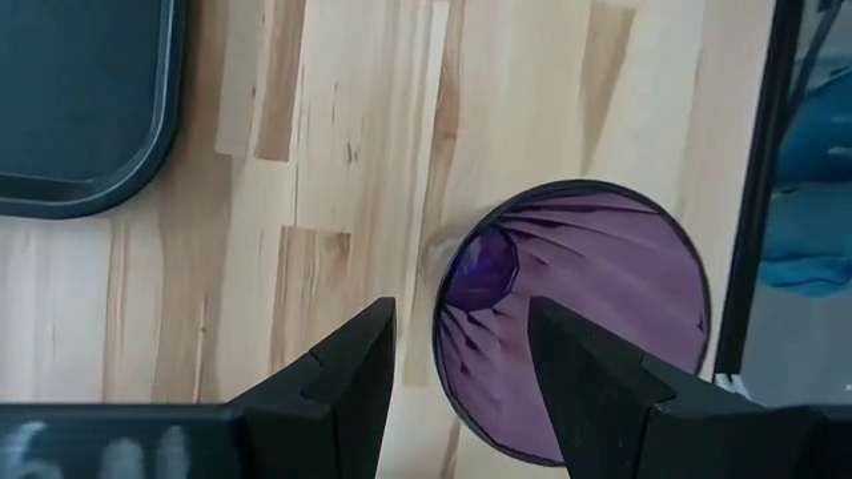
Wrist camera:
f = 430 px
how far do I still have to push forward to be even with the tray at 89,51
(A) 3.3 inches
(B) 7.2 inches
B
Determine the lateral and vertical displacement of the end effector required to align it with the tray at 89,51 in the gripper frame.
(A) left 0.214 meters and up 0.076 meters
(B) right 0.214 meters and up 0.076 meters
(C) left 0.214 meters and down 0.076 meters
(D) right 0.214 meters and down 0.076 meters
A
